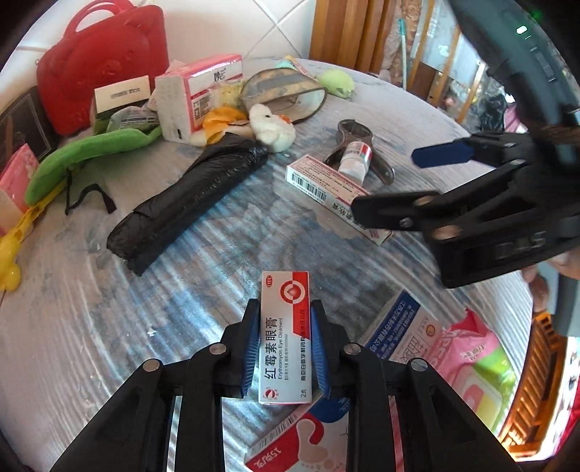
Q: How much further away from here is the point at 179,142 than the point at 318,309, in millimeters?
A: Just about 118 mm.
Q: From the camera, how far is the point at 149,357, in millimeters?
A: Close to 107 mm.
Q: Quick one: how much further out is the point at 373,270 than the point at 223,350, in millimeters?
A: The gap is 78 mm.
